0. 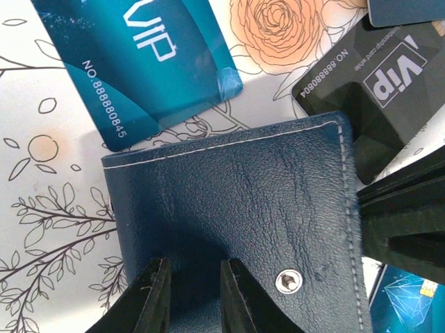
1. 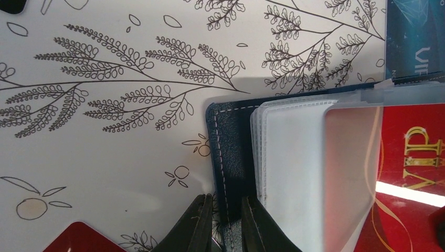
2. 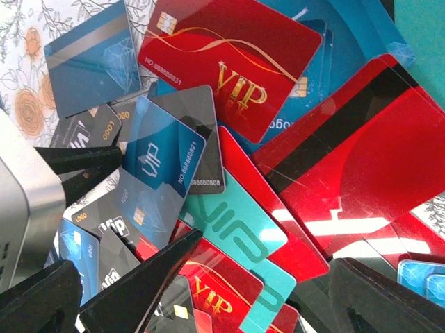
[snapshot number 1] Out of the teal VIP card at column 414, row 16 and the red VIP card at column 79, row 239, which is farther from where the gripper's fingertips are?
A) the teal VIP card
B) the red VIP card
A) the teal VIP card
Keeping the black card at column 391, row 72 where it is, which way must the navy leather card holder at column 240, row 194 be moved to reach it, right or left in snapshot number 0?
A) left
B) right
B) right
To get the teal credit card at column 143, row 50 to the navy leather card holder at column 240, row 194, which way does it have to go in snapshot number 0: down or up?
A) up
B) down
B) down
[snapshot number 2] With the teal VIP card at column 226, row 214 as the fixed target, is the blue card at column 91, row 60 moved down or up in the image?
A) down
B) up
A) down
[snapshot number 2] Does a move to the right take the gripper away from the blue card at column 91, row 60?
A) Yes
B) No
A) Yes
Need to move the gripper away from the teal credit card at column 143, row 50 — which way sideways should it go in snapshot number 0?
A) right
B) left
A) right
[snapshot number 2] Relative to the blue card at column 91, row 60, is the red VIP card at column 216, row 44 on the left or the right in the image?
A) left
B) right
B) right
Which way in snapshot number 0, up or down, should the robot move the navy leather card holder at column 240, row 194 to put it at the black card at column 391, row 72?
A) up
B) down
A) up
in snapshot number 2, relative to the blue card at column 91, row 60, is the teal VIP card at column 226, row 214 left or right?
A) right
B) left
A) right
